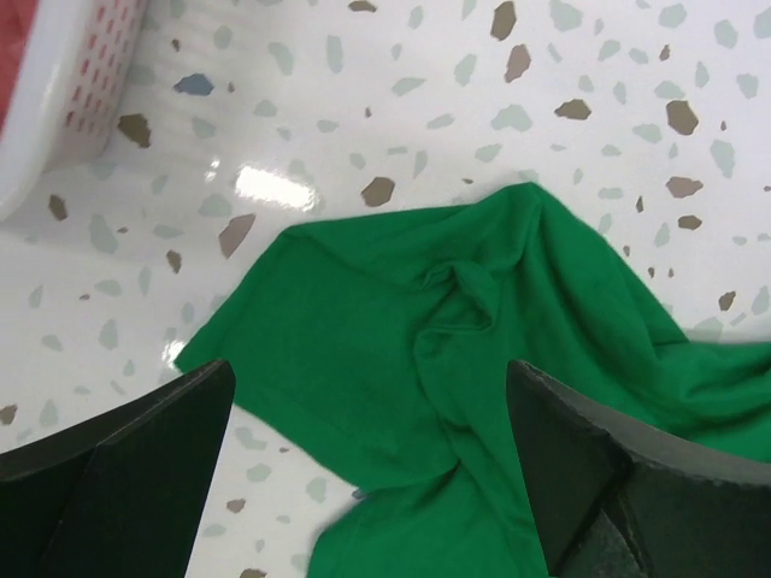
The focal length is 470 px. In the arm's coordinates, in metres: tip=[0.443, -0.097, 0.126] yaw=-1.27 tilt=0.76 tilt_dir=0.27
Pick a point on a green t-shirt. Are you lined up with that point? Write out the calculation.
Green t-shirt: pixel (374, 330)
Spot straight below the gripper: (368, 320)
Gap right in the image ≈ 0.003 m
Gap up in the image ≈ -0.006 m
Image right, in the arm's axes = (cos(yaw), sin(yaw)) = (cos(-1.27), sin(-1.27)) = (0.296, -0.955)
Image up, in the arm's axes = (-sin(yaw), cos(yaw)) = (0.955, 0.296)
Move = gap right * image right + gap up * image up = 0.003 * (0.296, -0.955) + (-0.006) * (0.955, 0.296) = (-0.005, -0.005) m
Target = tip + move = (0.443, -0.097) + (-0.005, -0.005) = (0.438, -0.102) m
Length of the move = sqrt((-0.005)^2 + (-0.005)^2) = 0.007 m
Lined up (within 0.02 m)? 0.007 < 0.02, so yes
